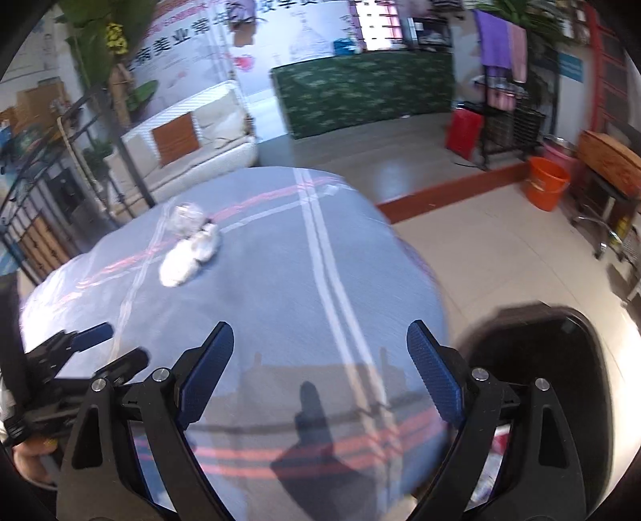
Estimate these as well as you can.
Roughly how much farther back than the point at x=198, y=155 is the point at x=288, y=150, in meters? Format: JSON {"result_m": 0.606}
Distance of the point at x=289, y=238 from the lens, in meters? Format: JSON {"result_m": 0.289}
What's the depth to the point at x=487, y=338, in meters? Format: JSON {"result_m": 0.207}
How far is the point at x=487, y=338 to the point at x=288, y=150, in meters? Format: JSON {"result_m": 2.044}
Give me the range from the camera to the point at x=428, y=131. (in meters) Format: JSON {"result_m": 1.730}
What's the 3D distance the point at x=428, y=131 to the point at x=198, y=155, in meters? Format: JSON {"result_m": 1.775}
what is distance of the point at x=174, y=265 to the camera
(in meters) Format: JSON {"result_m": 0.293}
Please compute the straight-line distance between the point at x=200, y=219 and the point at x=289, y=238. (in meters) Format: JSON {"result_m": 0.158}
